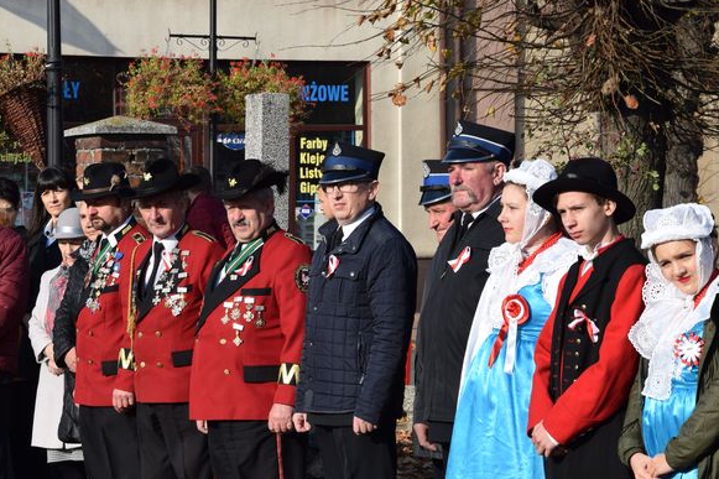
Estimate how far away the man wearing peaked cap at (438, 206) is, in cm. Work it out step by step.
Endpoints: (426, 160), (440, 243)
Real span ≈ 39.1 cm
Span in pixels = √((440 - 426)² + (243 - 160)²) = 84 px
Focal length ≈ 1680 px
Distance = focal length × real span / span in pixels = 1680 × 39.1 / 84 = 782.0 cm
